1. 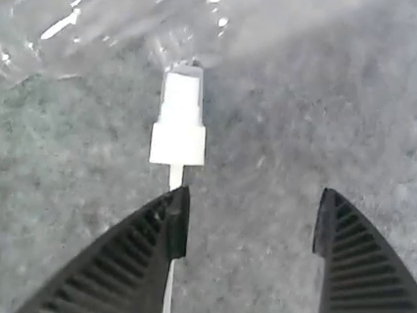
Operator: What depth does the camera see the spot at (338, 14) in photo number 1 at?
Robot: approx. 22.1 centimeters
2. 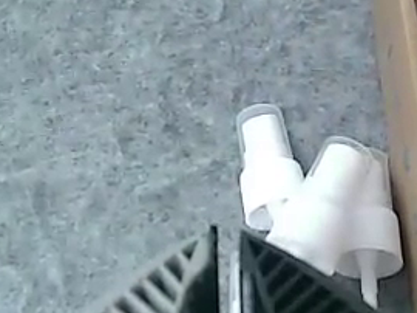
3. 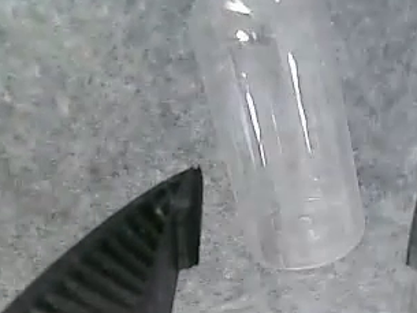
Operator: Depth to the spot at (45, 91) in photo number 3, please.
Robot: approx. 22.0 centimeters
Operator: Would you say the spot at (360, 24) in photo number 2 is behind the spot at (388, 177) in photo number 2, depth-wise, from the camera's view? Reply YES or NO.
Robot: YES
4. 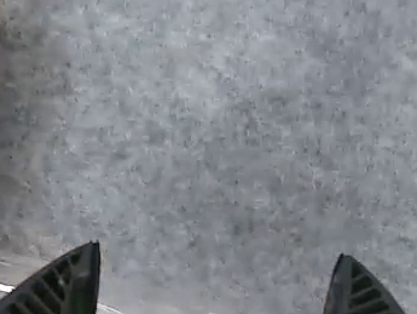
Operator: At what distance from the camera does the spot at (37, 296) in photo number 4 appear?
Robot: approx. 10.5 centimeters
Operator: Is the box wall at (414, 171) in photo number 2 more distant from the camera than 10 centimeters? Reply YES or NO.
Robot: YES
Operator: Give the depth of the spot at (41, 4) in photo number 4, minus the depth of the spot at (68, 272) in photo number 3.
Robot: 8.7 centimeters
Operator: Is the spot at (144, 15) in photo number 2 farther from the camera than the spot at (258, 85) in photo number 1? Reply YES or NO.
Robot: YES
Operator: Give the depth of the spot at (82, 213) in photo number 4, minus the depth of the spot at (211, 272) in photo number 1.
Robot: -3.3 centimeters
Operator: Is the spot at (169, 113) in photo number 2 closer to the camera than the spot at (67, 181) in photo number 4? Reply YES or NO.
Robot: NO
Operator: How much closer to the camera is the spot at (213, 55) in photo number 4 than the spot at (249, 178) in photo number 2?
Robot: 5.9 centimeters
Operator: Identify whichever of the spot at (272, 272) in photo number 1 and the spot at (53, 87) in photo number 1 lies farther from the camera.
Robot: the spot at (272, 272) in photo number 1
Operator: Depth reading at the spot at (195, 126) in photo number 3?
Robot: approx. 22.8 centimeters
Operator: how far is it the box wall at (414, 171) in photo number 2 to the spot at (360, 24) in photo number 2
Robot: approx. 11.5 centimeters
